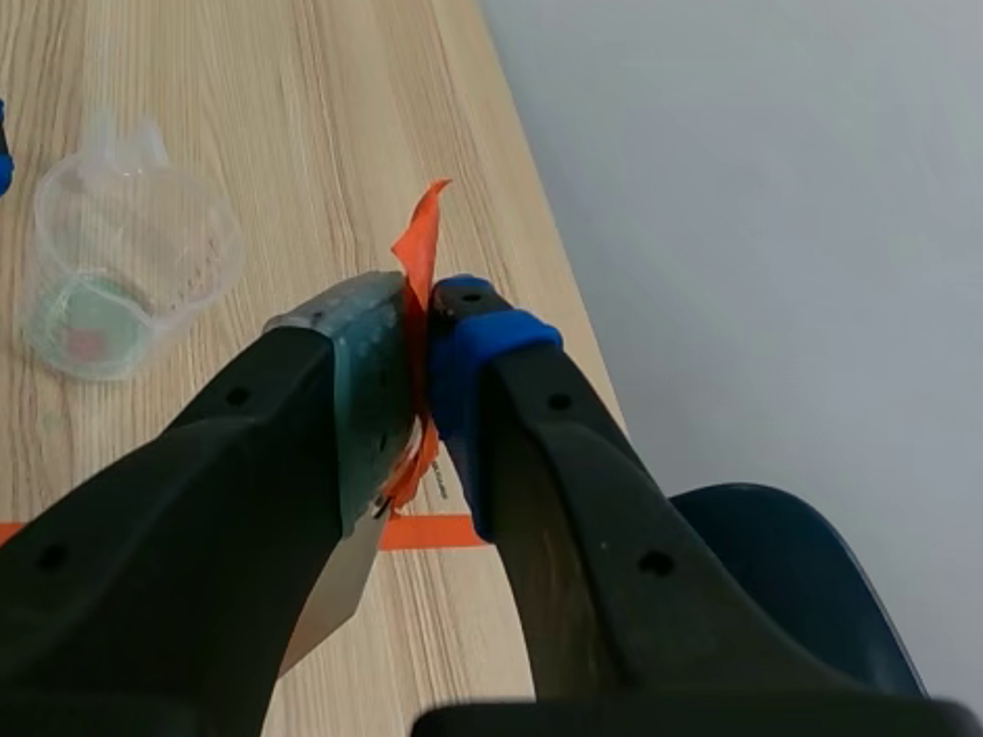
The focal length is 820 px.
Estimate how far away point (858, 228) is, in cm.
97.3
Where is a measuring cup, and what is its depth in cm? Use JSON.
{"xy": [138, 243], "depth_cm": 43.5}
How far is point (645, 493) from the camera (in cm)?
7.5
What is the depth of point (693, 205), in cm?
101.4
